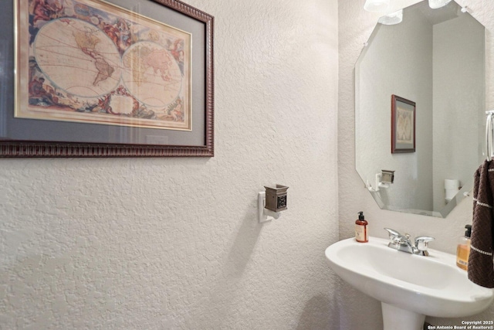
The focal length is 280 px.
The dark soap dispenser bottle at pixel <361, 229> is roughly 0.06 metres across.
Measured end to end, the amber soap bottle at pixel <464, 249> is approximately 0.17 metres.
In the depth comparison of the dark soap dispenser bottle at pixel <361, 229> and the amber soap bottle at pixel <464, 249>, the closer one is the amber soap bottle.
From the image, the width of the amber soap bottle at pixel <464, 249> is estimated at 0.05 metres.
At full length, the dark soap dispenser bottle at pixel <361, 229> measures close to 0.15 metres.
